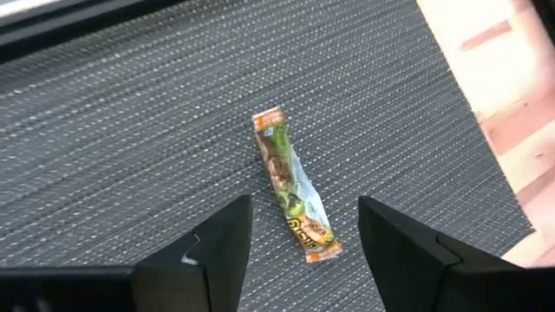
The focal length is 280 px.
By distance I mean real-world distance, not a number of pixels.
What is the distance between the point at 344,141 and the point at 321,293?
0.453 feet

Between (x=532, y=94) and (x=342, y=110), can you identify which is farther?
(x=532, y=94)

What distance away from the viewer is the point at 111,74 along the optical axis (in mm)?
223

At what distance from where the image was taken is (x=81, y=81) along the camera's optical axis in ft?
0.716

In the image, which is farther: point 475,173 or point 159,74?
point 475,173

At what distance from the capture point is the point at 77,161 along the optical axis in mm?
213

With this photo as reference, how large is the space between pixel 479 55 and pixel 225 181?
0.310m

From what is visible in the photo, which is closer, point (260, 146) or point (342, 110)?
point (260, 146)

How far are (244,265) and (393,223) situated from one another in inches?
1.92

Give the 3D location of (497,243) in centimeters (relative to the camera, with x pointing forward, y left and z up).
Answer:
(29.3, -22.9, -8.9)

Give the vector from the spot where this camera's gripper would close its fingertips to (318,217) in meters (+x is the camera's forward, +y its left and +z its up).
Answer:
(0.124, -0.022, -0.029)

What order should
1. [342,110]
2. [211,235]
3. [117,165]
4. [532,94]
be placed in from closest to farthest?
1. [211,235]
2. [117,165]
3. [342,110]
4. [532,94]

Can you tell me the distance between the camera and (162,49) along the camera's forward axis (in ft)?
0.768

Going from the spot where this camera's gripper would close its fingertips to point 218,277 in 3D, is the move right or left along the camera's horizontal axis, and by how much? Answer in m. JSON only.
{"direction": "left", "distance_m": 0.025}

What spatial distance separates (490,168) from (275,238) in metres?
0.246

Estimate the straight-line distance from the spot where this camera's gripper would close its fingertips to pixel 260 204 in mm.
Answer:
136

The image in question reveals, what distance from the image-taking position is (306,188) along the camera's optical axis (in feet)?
0.770

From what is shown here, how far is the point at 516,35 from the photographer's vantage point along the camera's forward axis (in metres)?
0.326

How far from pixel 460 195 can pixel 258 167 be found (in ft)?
0.694

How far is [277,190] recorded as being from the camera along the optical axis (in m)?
0.219

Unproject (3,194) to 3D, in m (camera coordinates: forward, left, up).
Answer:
(0.200, 0.199, -0.026)

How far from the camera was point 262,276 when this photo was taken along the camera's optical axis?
23.6 cm

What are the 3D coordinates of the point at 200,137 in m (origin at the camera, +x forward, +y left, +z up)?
(0.235, 0.066, 0.018)

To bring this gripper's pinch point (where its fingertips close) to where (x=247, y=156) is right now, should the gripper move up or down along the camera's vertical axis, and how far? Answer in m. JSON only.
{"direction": "up", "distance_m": 0.021}

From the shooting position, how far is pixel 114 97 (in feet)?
0.731

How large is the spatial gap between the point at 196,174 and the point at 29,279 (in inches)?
7.92

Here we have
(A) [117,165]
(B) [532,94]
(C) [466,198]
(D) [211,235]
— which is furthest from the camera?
(B) [532,94]
